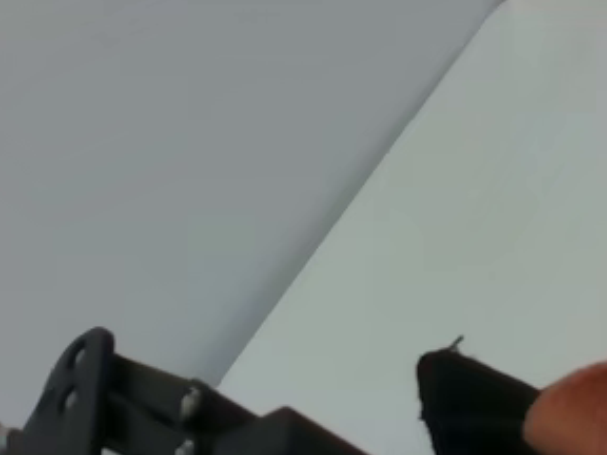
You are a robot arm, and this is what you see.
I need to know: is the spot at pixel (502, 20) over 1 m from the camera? No
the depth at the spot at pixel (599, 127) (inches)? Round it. ~22 in
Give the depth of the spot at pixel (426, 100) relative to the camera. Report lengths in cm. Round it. ~72 cm
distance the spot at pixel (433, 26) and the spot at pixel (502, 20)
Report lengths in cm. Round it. ~4 cm
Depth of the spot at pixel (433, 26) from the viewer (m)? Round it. ~0.72 m
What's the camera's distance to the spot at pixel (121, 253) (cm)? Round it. ~66 cm
